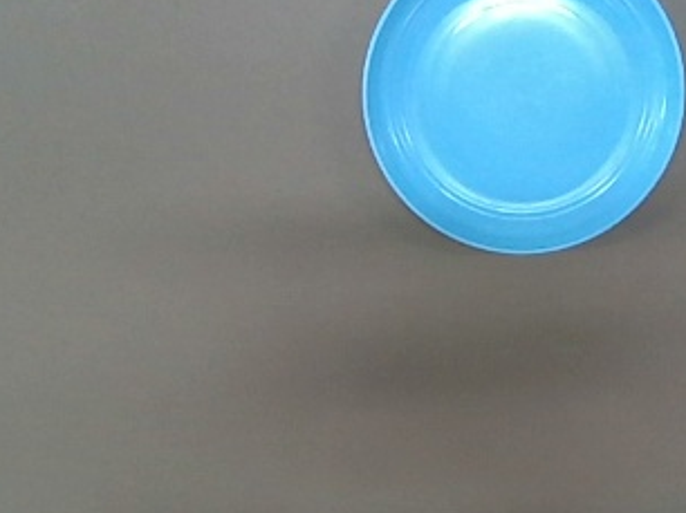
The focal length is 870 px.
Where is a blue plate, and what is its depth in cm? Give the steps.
Position in the image: (527, 63)
Endpoints: (364, 91), (682, 91)
Apparent span = 682 - 364 = 318 px
Real span ≈ 19.5 cm
Distance from the camera = focal length · real span / apparent span = 870 · 19.5 / 318 = 53.3 cm
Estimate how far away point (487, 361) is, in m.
0.603
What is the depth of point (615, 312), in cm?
59.0
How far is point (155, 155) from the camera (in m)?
0.576
